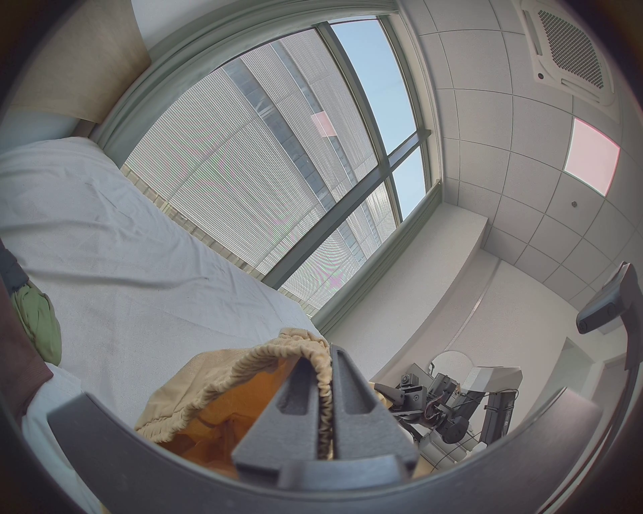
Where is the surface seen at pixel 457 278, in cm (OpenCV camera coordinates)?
(180.2, 27.8, 190.4)

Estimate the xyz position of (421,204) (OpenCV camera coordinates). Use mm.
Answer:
(1375, -720, 2104)

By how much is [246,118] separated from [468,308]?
3.389m

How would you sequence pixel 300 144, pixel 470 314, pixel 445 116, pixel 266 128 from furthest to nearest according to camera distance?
pixel 470 314
pixel 445 116
pixel 300 144
pixel 266 128

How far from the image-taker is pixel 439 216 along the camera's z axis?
90.54 inches

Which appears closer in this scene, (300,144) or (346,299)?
(300,144)

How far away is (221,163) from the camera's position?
0.914 metres

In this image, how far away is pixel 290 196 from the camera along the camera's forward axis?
4.287 feet

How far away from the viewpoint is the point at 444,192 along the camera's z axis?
221.5cm

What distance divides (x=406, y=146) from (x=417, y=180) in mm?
644

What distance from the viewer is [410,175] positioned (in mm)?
2004

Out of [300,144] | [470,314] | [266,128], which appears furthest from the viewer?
[470,314]

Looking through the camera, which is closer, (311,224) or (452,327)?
(311,224)

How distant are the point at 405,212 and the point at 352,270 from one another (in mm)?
1163

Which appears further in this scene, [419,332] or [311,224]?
[419,332]

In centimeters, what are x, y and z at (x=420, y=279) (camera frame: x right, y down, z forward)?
(126.6, 28.4, 199.5)

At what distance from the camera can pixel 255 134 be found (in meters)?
0.941

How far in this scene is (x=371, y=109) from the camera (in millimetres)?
1219

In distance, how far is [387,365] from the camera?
5.852 feet

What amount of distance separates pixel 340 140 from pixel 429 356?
2892 mm

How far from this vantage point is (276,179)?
118.0cm

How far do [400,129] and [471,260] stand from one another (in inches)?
82.45

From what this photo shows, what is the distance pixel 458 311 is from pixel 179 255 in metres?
3.182
